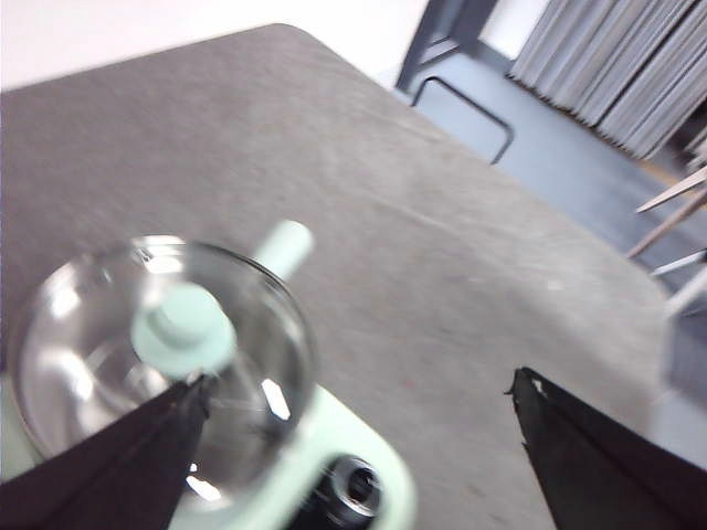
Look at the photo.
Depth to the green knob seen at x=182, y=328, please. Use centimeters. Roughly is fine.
About 25cm.

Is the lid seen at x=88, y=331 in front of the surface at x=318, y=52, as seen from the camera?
Yes

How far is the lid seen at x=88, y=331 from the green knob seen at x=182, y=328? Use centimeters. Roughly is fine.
Looks like 7cm.

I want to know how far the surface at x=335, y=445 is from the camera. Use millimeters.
Somewhere near 366mm.

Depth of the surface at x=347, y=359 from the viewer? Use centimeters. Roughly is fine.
Depth: 49cm.

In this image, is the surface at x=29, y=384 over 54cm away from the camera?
No

